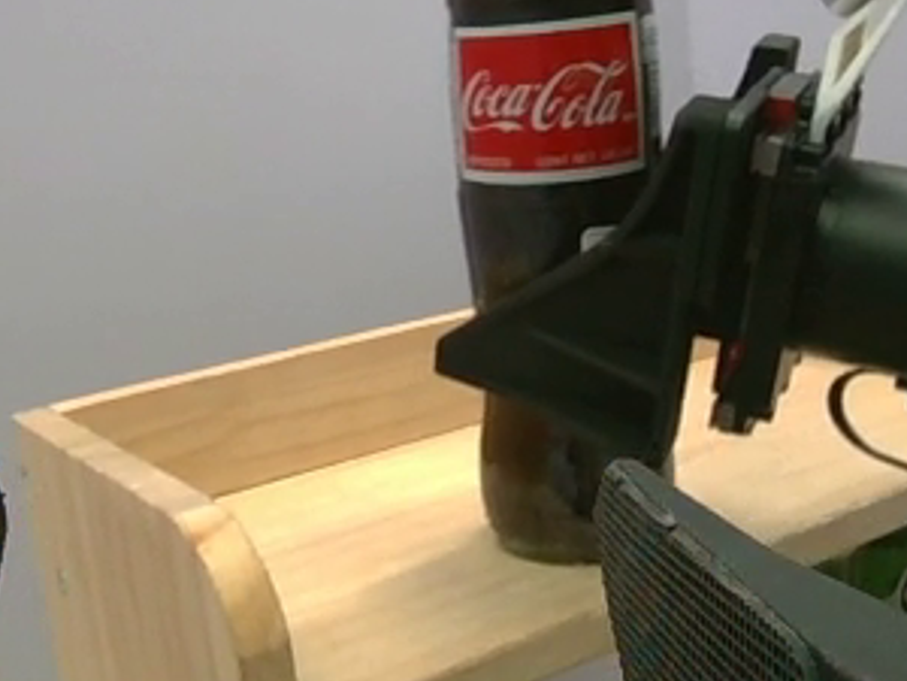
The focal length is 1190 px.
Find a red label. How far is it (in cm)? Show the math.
Position in the image: (548, 92)
Edge pixels: (458, 110), (644, 93)
Size in pixels = √((644 − 458)² + (110 − 93)²) = 187 px
Actual size ≈ 5.1 cm
Distance from the camera = focal length × actual size / size in pixels = 1190 × 5.1 / 187 = 32.5 cm
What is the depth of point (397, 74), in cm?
68.8
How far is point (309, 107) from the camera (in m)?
0.66
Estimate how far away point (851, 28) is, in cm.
29.4
